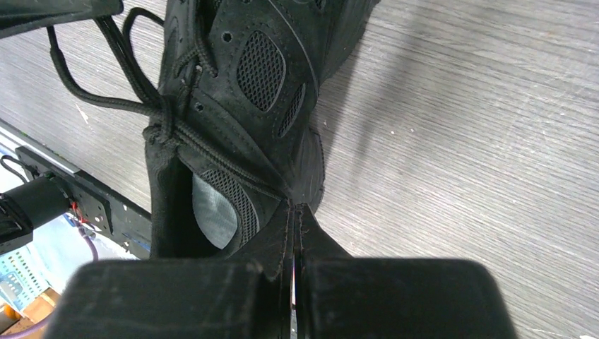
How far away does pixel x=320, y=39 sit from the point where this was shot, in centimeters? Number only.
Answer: 12.8
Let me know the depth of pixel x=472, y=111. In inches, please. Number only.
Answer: 6.4
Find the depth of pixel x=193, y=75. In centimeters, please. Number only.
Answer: 12.5
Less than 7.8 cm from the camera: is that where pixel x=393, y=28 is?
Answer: No
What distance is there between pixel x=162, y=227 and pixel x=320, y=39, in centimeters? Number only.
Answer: 13.8
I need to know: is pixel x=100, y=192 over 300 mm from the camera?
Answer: Yes
